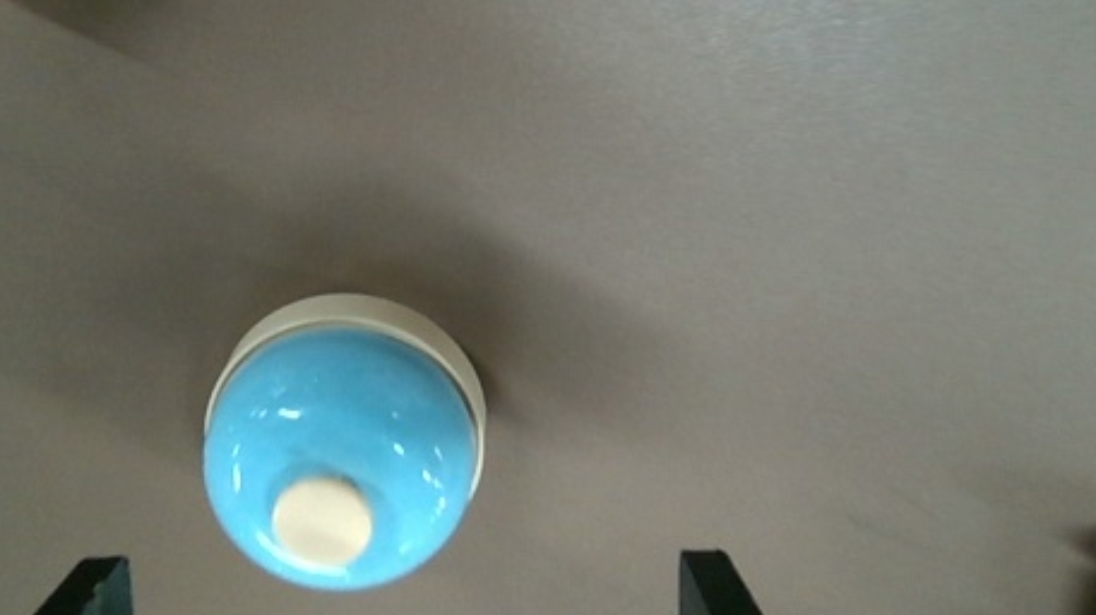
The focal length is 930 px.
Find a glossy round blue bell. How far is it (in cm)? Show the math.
Position in the image: (347, 402)
Opposite edges: (344, 296), (344, 589)
Size in the image = 589 − 296 = 293 px
Physical size ≈ 6.1 cm
Distance from the camera = focal length × physical size ÷ size in the image = 930 × 6.1 ÷ 293 = 19.4 cm
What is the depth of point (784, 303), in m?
0.208
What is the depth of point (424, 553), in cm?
19.0
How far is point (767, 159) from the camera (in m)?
0.199
